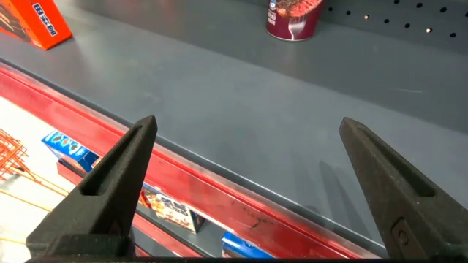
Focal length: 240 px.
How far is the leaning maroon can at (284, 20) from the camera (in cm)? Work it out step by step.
Actual size: about 7.3 cm
Edge pixels: (267, 20), (317, 20)
Apparent size = 317 - 267 = 50 px
Distance = focal length * actual size / apparent size = 240 * 7.3 / 50 = 35.0 cm
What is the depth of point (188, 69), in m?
0.302
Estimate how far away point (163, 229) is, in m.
0.596
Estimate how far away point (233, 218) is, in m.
0.199
